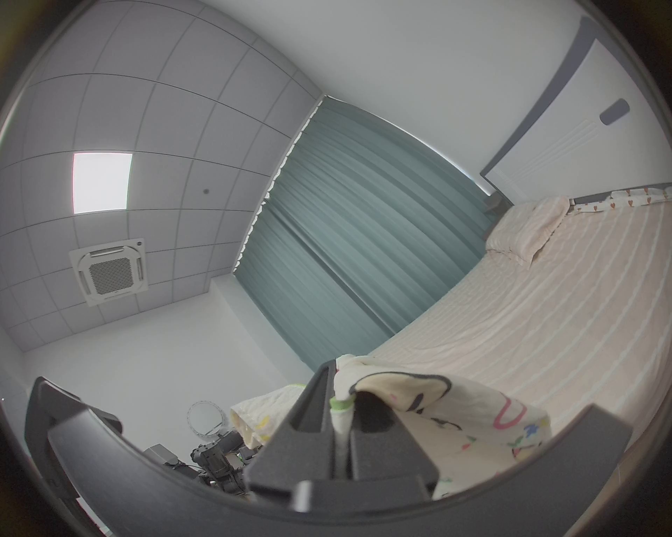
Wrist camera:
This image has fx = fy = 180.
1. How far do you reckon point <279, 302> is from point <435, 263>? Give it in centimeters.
Roughly 228.2 centimeters in a straight line.
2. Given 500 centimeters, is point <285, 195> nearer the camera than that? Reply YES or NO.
YES
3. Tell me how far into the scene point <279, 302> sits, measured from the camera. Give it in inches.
It's roughly 109.7 inches from the lens.
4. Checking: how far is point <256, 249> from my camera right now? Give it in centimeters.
Roughly 279.6 centimeters.
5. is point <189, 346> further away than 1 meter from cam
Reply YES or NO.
YES
